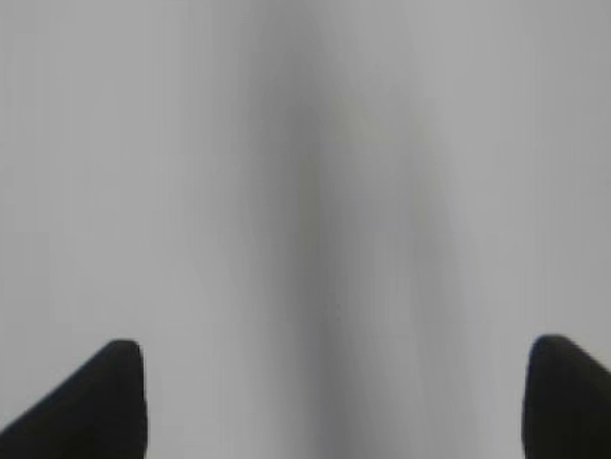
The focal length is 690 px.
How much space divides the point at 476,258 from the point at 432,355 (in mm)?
60

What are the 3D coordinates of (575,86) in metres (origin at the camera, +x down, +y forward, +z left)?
(-0.082, 0.390, -0.154)

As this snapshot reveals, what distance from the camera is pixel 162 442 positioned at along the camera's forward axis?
41.6 centimetres

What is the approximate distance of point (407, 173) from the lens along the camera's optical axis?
403 millimetres

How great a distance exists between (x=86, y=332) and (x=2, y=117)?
0.491ft

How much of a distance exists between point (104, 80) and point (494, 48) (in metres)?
0.24

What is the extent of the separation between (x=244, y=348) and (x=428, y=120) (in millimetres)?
172

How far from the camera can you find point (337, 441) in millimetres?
400

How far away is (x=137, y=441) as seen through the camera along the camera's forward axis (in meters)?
0.12

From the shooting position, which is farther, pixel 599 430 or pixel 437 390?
pixel 437 390

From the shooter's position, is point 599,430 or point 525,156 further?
point 525,156

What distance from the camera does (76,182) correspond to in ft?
1.44

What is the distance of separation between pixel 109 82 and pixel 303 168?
5.43 inches

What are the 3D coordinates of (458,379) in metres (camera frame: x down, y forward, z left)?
(0.083, 0.391, -0.085)

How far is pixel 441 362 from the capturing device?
15.46 inches

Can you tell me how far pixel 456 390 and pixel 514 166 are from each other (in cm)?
13.0

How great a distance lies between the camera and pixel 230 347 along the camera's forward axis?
1.357 ft

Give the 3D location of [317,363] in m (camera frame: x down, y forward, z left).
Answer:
(0.077, 0.404, -0.007)

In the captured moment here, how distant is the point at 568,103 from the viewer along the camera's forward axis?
1.279 feet

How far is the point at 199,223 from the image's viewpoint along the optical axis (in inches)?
16.62

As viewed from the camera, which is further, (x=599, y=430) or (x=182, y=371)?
(x=182, y=371)
